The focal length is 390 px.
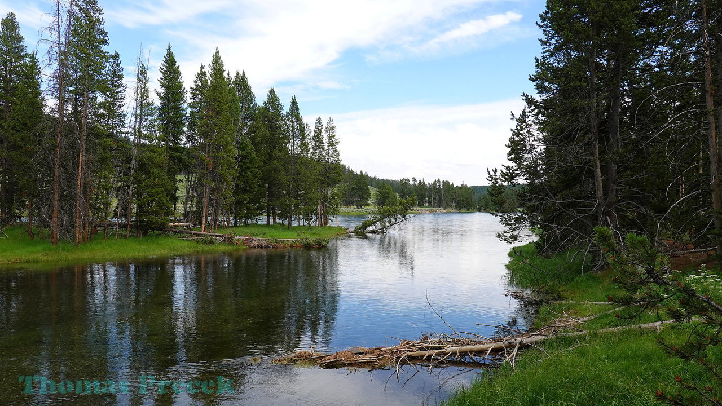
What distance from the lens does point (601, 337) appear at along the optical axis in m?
9.73

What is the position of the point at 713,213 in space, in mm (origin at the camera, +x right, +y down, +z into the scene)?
(11069, 327, 12094)

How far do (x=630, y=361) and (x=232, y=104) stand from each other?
47913 mm

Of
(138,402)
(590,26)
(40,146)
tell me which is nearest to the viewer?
(138,402)

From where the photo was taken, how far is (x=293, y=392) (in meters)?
9.22

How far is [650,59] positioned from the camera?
16.6m

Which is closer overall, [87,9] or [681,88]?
[681,88]

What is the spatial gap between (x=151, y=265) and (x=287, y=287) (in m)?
12.2

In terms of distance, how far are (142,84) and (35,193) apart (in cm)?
1269

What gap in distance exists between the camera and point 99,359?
11.0 metres

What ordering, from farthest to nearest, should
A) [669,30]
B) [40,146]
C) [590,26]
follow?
[40,146]
[590,26]
[669,30]

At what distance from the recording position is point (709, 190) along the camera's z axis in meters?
12.9

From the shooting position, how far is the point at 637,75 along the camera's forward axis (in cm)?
1734

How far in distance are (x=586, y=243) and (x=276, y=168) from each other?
39.3 metres

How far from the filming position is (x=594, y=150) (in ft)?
56.1

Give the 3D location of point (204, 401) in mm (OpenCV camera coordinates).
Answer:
(-3540, 4497, 8719)

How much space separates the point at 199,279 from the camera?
75.2 ft

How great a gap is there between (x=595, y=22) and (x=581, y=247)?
36.1 ft

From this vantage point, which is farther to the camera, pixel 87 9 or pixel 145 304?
pixel 87 9

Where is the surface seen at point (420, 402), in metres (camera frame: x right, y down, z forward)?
(1.34, 4.49, 8.69)

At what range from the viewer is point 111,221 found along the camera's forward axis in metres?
35.5

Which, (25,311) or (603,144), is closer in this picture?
(25,311)

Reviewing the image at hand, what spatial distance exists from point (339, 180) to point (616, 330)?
175 feet
